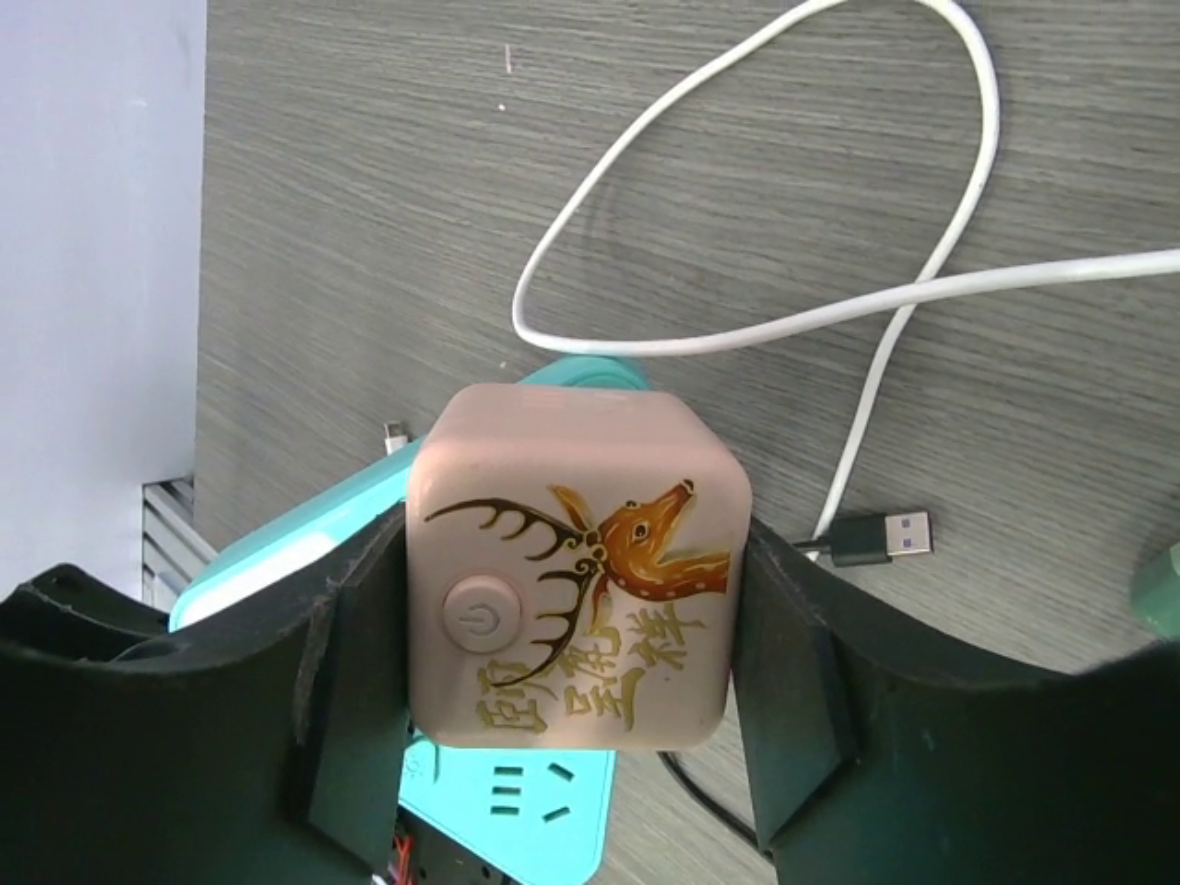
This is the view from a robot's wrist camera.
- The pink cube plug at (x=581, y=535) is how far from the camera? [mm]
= 112
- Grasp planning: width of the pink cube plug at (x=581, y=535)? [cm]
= 5.4
